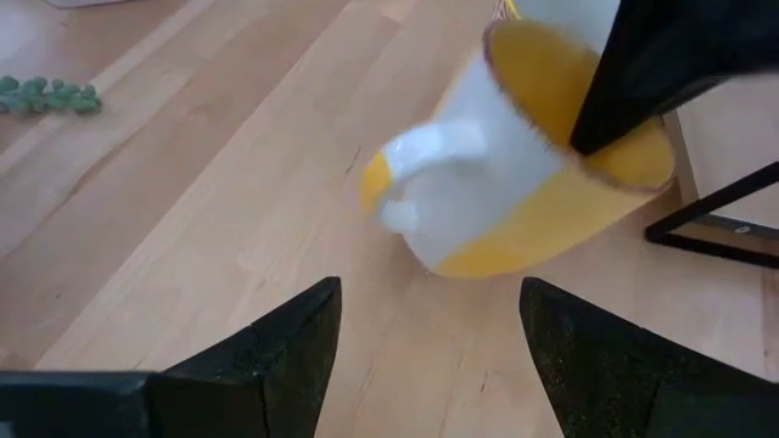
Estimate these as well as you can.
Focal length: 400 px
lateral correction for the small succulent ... left
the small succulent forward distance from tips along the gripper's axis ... 13.4 centimeters
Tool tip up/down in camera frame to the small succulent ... up
